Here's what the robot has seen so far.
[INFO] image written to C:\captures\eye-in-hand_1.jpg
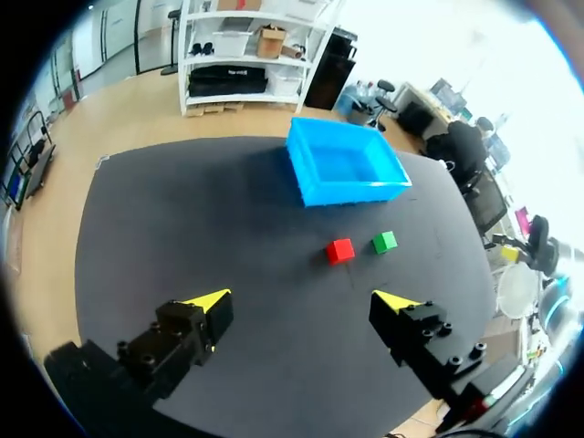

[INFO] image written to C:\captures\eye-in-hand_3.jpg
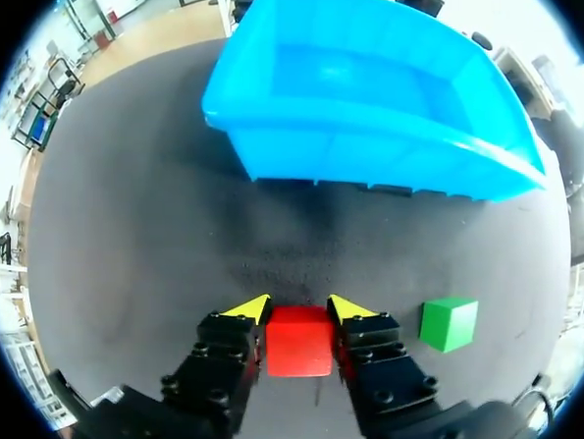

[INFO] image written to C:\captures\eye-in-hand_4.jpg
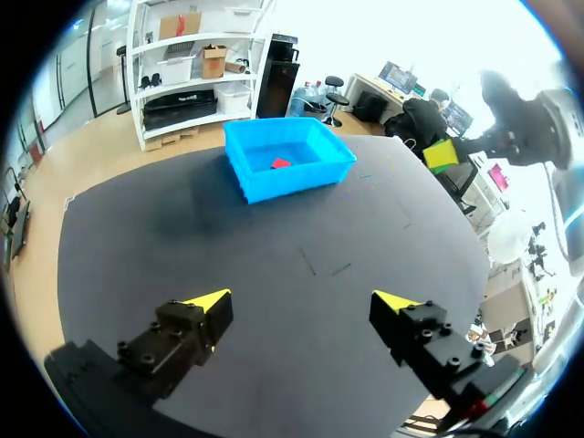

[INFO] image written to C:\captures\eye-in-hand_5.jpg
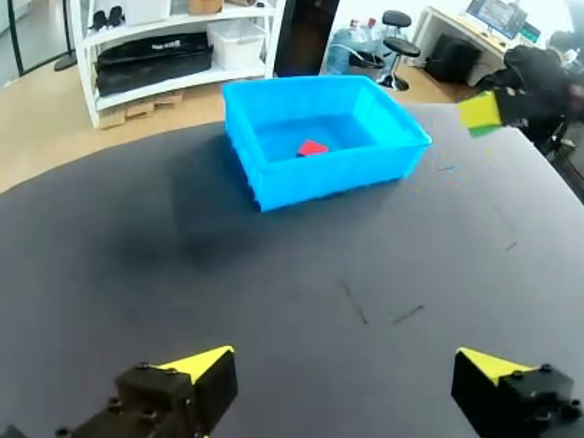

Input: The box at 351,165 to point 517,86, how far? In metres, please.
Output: Roughly 1.740 meters.
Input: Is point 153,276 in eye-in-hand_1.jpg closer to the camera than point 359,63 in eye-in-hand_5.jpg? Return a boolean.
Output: True
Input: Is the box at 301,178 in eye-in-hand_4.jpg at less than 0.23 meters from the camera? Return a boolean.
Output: False
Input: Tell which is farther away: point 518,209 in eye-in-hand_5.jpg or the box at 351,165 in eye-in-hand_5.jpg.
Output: Point 518,209 in eye-in-hand_5.jpg.
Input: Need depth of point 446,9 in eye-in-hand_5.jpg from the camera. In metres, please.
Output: Roughly 2.027 meters.
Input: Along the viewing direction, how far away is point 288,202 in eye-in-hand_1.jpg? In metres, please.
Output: Roughly 0.325 meters.
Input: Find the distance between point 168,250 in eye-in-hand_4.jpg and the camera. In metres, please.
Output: Roughly 0.237 meters.
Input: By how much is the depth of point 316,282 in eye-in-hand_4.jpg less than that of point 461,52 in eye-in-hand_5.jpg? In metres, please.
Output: 1.919 meters.
